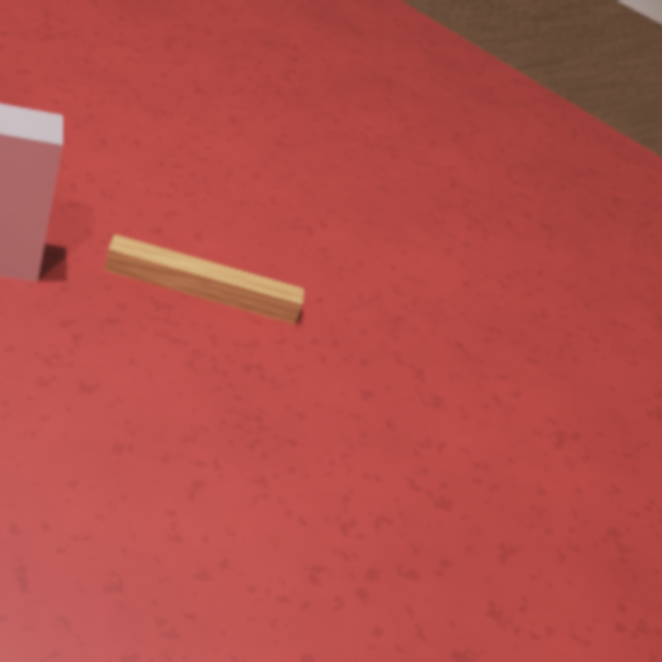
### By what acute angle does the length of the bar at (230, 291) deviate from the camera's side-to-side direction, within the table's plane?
roughly 1 degree

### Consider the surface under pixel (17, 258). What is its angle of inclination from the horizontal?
roughly 90 degrees

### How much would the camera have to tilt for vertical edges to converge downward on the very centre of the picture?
roughly 56 degrees

